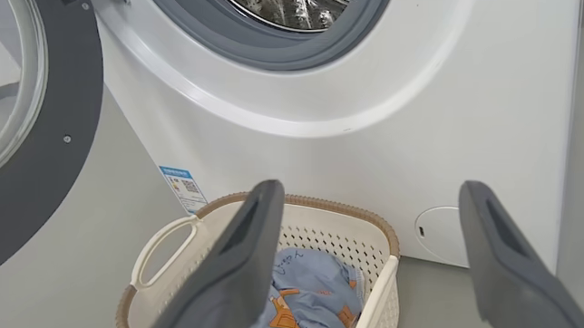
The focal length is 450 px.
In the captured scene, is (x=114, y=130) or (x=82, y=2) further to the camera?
(x=114, y=130)

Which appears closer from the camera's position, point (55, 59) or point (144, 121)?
point (55, 59)

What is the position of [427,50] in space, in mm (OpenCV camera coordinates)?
(116, -98, 368)

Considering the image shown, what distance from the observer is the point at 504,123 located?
1.174ft

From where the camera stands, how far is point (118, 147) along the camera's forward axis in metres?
1.07

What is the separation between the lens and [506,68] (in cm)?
32.4

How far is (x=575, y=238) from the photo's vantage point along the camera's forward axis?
510 mm

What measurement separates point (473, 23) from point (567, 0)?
67 millimetres

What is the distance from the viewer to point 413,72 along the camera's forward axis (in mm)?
390

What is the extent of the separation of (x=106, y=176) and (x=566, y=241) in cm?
85.9

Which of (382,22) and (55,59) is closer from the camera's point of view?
(382,22)

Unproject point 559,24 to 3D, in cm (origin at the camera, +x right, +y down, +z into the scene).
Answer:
(18.6, -9.7, 28.2)

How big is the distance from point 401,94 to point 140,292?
1.142 ft

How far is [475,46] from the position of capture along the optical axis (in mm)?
326

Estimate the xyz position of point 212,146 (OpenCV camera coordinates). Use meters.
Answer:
(-0.103, -0.024, 0.608)

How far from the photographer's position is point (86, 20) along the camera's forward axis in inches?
19.53

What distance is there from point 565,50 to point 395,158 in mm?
200

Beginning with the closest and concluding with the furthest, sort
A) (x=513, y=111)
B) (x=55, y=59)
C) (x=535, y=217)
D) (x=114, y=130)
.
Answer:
(x=513, y=111) < (x=535, y=217) < (x=55, y=59) < (x=114, y=130)

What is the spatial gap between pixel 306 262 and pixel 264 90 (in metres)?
0.21

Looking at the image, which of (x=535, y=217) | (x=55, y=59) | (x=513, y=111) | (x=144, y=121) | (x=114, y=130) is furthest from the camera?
(x=114, y=130)

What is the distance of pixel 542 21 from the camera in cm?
28.7

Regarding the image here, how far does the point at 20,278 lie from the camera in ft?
2.66
